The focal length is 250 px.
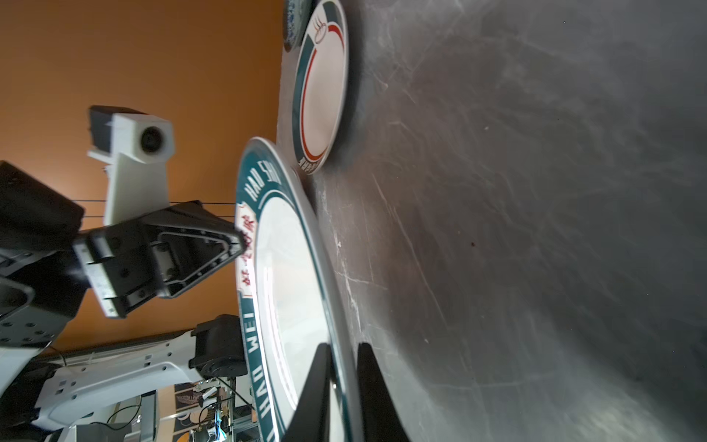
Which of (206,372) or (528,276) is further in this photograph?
(206,372)

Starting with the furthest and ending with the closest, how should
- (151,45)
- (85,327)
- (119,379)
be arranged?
(85,327)
(151,45)
(119,379)

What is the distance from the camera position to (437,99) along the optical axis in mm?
152

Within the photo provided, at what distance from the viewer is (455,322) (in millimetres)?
139

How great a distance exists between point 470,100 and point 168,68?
2.006 feet

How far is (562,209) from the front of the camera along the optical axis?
96 mm

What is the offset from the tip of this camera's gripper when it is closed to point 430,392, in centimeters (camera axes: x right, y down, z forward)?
(5.4, 5.4, 6.1)

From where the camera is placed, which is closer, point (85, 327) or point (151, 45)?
point (151, 45)

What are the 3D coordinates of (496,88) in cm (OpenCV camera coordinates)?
(7.3, -5.7, 12.0)

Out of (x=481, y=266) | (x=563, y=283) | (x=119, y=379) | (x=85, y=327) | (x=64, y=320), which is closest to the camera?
(x=563, y=283)

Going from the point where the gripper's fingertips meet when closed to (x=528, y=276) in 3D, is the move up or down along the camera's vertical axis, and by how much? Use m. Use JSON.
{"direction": "up", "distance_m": 0.025}

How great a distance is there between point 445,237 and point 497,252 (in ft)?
0.10

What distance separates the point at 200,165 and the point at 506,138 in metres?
0.63

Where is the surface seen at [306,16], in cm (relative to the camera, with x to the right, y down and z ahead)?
(-5.8, -27.7, 37.1)

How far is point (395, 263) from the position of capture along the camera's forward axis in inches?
7.37

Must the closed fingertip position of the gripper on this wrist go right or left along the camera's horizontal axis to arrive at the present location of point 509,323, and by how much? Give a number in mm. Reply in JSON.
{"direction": "right", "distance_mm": 76}

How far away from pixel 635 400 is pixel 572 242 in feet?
0.16

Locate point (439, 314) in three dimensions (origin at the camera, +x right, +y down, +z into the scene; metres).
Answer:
(0.057, 0.057, 0.150)

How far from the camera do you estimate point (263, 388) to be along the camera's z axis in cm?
19.5

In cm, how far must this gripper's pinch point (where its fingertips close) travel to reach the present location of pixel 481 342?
7.7

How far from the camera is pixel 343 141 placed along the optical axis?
271 millimetres

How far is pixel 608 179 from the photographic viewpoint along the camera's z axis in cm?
8.5

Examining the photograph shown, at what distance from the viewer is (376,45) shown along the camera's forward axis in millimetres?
212

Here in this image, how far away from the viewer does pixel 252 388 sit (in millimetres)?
209

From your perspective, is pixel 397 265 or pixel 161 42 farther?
pixel 161 42

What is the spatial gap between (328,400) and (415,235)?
116 millimetres

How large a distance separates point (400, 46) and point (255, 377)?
0.27m
